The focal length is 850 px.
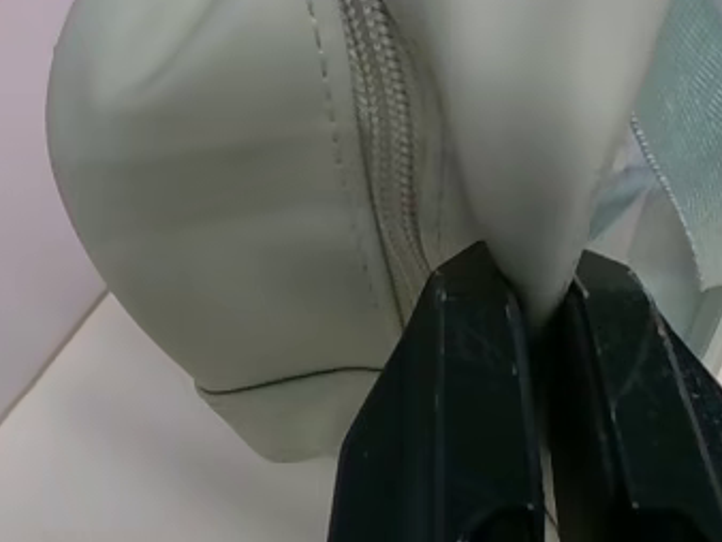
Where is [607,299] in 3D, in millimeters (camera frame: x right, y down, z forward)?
(23, 3, 76)

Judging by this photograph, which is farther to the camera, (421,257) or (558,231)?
(421,257)

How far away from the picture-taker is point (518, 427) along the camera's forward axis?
0.065 meters

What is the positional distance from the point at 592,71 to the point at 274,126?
4.2cm

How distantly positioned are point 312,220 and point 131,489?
15.0 centimetres

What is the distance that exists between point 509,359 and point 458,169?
0.099 ft

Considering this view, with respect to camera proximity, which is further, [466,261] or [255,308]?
[255,308]

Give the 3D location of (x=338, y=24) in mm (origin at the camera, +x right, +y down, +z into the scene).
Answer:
(-2, -28, 94)

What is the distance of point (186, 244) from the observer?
0.119 metres

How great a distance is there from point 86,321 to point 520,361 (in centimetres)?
22.5

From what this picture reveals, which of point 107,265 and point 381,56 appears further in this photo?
point 107,265

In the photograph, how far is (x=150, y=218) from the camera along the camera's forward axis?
116 mm

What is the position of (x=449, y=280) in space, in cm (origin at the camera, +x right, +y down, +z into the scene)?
(0.9, 0.1, 8.3)

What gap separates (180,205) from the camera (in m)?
0.114

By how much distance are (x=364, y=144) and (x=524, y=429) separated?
0.159 feet

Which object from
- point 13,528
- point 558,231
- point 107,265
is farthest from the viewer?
point 13,528

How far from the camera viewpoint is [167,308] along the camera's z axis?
13.1cm

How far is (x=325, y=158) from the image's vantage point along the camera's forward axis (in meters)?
0.106

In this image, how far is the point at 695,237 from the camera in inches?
5.19

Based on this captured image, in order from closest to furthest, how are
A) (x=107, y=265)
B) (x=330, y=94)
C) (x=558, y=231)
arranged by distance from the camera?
1. (x=558, y=231)
2. (x=330, y=94)
3. (x=107, y=265)

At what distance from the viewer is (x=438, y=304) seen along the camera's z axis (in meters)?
0.078

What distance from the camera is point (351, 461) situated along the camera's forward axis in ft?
0.223

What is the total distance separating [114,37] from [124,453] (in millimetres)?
165
